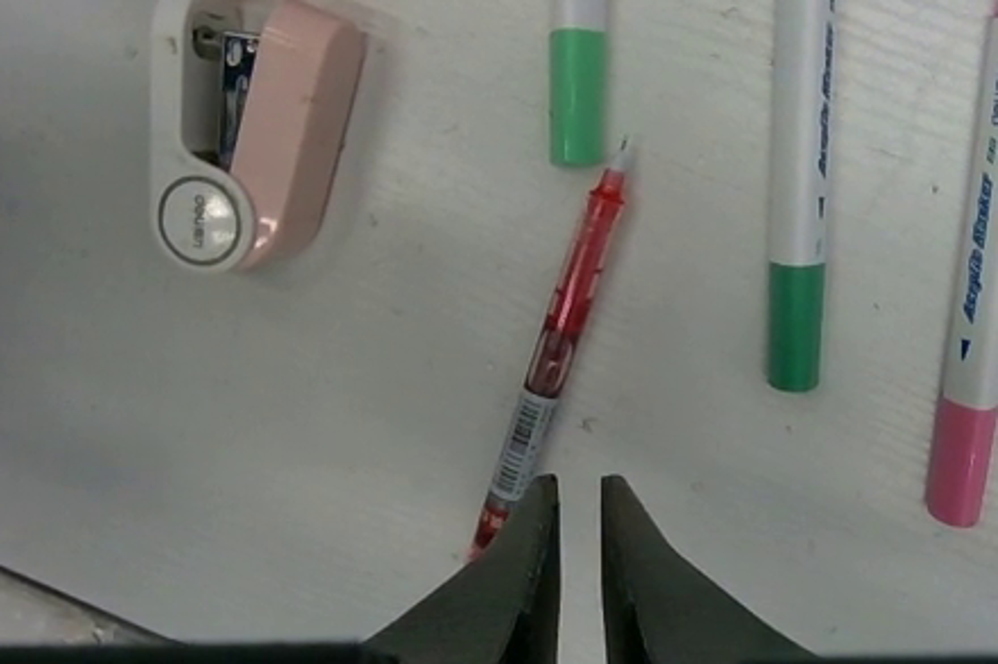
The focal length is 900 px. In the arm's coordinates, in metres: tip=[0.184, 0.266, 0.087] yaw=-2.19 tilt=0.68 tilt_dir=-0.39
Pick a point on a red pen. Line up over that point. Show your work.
Red pen: pixel (574, 295)
Where the gripper would land: (641, 376)
Offset right in the picture: about -0.016 m
Offset up in the picture: about 0.021 m
Picture right, in the arm's axes = (cos(yaw), sin(yaw)) = (cos(-2.19), sin(-2.19)) = (-0.580, -0.814)
Picture up, in the arm's axes = (-sin(yaw), cos(yaw)) = (0.814, -0.580)
Move = offset right * picture right + offset up * picture up = -0.016 * (-0.580, -0.814) + 0.021 * (0.814, -0.580) = (0.026, 0.001) m
New position = tip + move = (0.184, 0.266) + (0.026, 0.001) = (0.210, 0.267) m
Length of the move = sqrt(0.026^2 + 0.001^2) = 0.026 m
Lined up before moving (within 0.02 m)? 0.026 >= 0.02, so no
